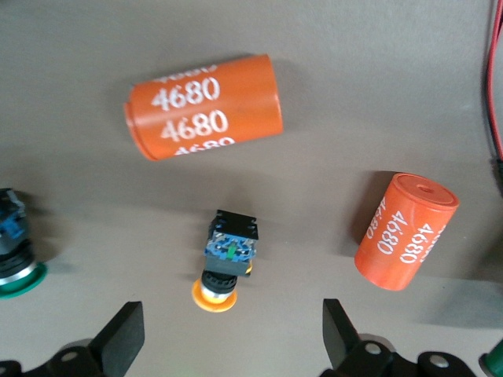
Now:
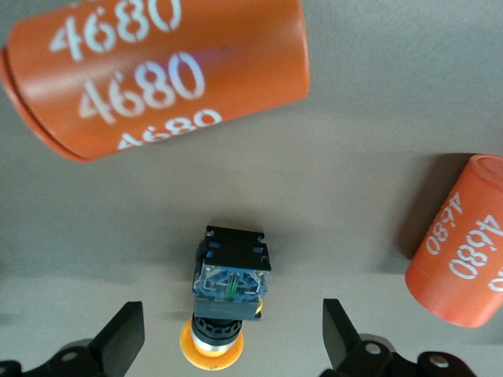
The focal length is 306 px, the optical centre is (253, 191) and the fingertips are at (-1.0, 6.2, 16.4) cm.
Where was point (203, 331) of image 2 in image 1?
[209, 282]
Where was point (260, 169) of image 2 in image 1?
[255, 173]
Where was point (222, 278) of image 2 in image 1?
[225, 242]
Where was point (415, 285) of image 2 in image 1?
[359, 261]
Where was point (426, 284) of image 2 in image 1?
[366, 260]
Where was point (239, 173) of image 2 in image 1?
[242, 175]
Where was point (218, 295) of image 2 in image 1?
[222, 254]
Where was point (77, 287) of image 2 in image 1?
[127, 243]
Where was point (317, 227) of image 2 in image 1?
[292, 216]
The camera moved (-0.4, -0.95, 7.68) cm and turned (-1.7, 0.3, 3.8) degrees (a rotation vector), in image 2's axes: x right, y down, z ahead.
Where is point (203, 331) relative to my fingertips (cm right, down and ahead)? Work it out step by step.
Same point in image 1: (209, 282)
Lens distortion: small
Corrected for the turn = (209, 282) rotated by (1.7, -0.3, -3.8) degrees = (214, 275)
Shift in y = 275 - 331 = -56 px
Pixels from centre = 275 - 191 = 84 px
Depth = (focal length · move down - pixels from centre · move ahead) / shift = (306 · (-0.95) - 84 · 7.68) / (-56) = (-290.7 - 645.12) / (-56) = -935.82 / (-56) = 16.7 cm
Right of the camera = (x - centre x) · depth / focal length = (203 - 253) · 16.7 / 306 = -2.7 cm
Down from the camera = (y - centre y) · depth / focal length = (331 - 191) · 16.7 / 306 = 7.6 cm
Offset = (right, down, depth) - fingertips = (-2.7, 7.6, 16.7) - (-1.0, 6.2, 16.4) = (-1.7, 1.4, 0.3) cm
Would the fingertips close on that exact spot? maybe
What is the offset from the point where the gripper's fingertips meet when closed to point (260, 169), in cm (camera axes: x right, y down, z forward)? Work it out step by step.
Same point in image 1: (255, 173)
Lens distortion: small
Corrected for the turn = (255, 173) rotated by (1.7, -0.3, -3.8) degrees = (252, 164)
Shift in x = 252 - 260 = -8 px, too small to triangulate
Depth by eye ≈ 14.6 cm
Right of the camera = (x - centre x) · depth / focal length = (260 - 253) · 14.6 / 306 = 0.3 cm
Down from the camera = (y - centre y) · depth / focal length = (169 - 191) · 14.6 / 306 = -1.0 cm
Offset = (right, down, depth) - fingertips = (0.3, -1.0, 14.6) - (-1.0, 6.2, 16.4) = (1.3, -7.2, -1.8) cm
Would the fingertips close on that exact spot? no
